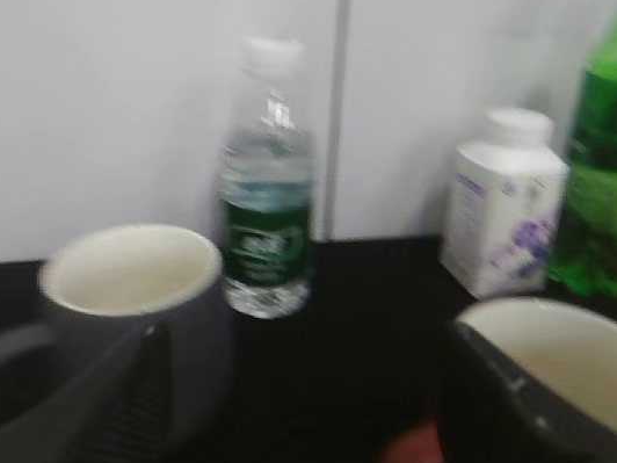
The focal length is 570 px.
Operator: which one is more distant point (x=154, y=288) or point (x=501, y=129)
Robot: point (x=501, y=129)
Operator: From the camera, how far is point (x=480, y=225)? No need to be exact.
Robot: 39 centimetres
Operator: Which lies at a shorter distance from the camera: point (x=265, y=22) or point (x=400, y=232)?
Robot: point (x=265, y=22)
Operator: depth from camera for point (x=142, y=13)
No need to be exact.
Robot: 36 centimetres
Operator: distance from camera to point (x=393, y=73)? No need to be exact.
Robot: 41 centimetres
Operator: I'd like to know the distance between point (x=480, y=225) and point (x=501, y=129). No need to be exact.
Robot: 6 centimetres
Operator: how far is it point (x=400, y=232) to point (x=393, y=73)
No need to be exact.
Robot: 13 centimetres
